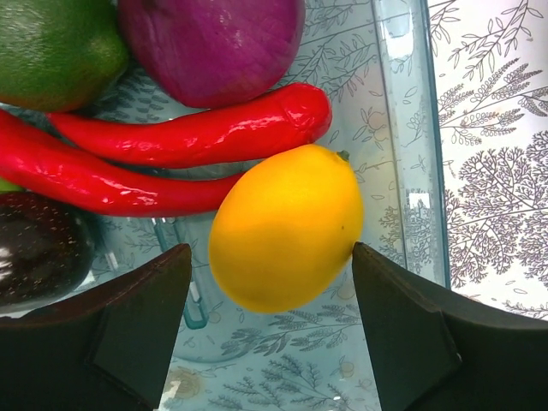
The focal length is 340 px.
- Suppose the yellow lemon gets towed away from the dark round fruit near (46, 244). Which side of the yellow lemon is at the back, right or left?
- left
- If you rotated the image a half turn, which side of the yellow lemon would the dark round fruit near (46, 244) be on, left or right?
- right
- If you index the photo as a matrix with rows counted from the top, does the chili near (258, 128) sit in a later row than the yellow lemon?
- no
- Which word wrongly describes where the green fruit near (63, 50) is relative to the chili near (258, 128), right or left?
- right
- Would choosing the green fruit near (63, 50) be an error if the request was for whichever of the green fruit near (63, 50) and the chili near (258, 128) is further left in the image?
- no
